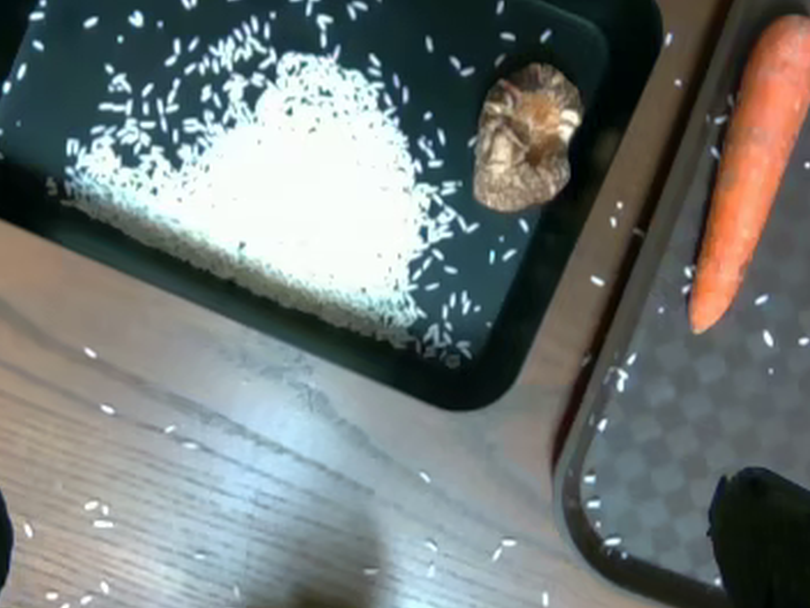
**Tell the distance of the fingers tips to the orange carrot at (788, 58). In inches, please. Round it.**
about 11 inches

